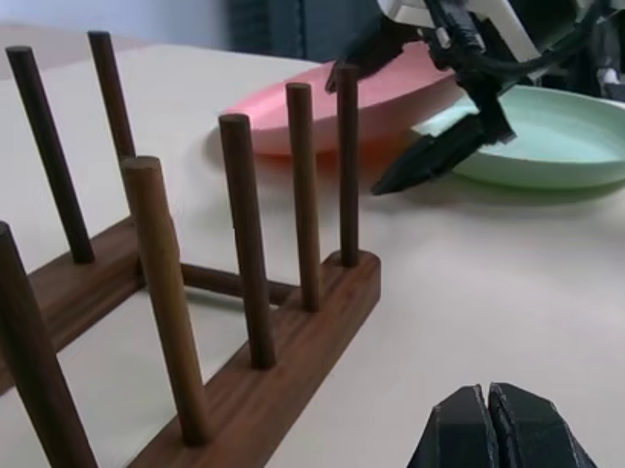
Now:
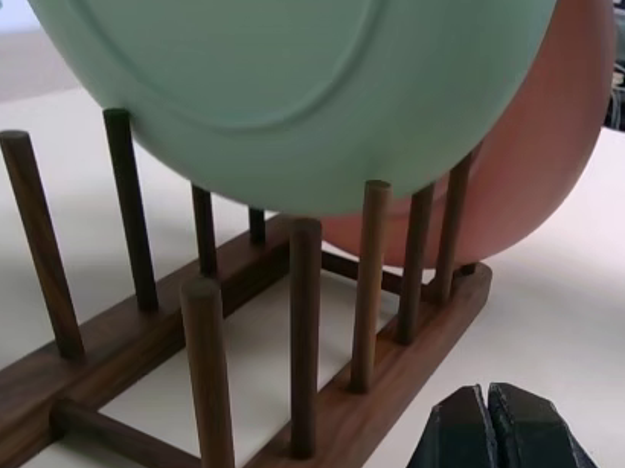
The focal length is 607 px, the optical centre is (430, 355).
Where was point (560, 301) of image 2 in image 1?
[475, 285]
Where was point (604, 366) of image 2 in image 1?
[530, 356]
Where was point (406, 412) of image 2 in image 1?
[283, 451]
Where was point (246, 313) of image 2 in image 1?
[84, 350]
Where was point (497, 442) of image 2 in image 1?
on the gripper
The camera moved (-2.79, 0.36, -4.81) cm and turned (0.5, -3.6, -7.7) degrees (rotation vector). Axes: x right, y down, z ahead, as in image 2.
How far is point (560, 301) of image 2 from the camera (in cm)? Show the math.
Same point in image 1: (475, 285)
Lens distortion: small
With the camera's turn undone = (475, 285) rotated by (-0.5, 3.6, 7.7) degrees = (522, 299)
Disparity in x = 522 − 560 = -38 px
Pixels from centre = 522 − 430 = 92 px
Depth = (focal length × move right − pixels from centre × move ahead) / disparity = (607 × (-2.79) − 92 × (-4.81)) / (-38) = (-1693.53 − (-442.52)) / (-38) = -1251.01 / (-38) = 32.9 cm
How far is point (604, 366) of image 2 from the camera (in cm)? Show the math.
Same point in image 1: (530, 356)
Lens distortion: small
With the camera's turn undone = (530, 356) rotated by (-0.5, 3.6, 7.7) degrees = (568, 377)
Disparity in x = 568 − 604 = -36 px
Pixels from centre = 568 − 430 = 138 px
Depth = (focal length × move right − pixels from centre × move ahead) / disparity = (607 × (-2.79) − 138 × (-4.81)) / (-36) = (-1693.53 − (-663.78)) / (-36) = -1029.75 / (-36) = 28.6 cm
